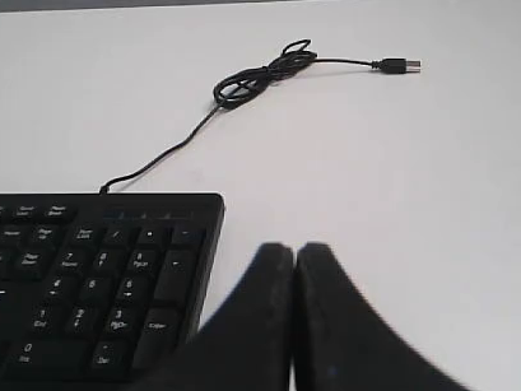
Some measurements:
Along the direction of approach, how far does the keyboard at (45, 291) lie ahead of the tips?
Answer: About 17.0 centimetres
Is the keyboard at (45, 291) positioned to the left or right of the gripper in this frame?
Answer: Left
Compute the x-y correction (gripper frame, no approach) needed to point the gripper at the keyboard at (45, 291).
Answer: Left: 11.9 centimetres; down: 10.4 centimetres
